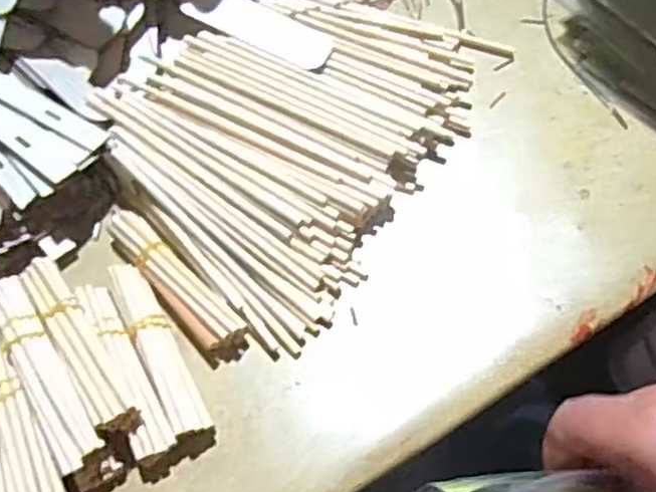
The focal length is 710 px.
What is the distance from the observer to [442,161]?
431mm

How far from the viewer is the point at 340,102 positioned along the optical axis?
42.9cm

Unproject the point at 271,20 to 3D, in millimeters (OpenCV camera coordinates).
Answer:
(-36, -144, 452)

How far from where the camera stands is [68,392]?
0.35m

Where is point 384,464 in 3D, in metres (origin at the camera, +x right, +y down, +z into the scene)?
(0.028, 0.109, 0.356)

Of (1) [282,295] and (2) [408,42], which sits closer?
(1) [282,295]

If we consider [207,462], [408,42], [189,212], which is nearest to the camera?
[207,462]

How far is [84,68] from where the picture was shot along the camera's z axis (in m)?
0.45

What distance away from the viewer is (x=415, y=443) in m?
0.36

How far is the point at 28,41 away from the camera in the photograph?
0.45 meters

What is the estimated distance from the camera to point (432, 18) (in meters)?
0.48

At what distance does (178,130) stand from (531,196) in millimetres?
212

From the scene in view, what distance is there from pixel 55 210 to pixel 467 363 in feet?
0.81

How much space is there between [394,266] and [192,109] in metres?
0.15

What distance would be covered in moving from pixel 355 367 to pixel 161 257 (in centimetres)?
12.2

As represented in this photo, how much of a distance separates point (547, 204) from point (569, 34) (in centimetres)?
12.9

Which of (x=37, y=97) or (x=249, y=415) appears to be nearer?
(x=249, y=415)

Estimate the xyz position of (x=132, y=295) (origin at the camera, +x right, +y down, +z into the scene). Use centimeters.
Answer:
(-10.5, 2.7, 38.9)

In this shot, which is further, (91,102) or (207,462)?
(91,102)

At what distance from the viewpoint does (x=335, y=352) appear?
385 millimetres

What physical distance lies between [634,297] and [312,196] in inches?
7.33

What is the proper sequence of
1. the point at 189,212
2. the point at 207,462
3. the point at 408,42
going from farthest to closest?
the point at 408,42
the point at 189,212
the point at 207,462

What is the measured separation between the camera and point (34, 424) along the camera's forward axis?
0.35 meters
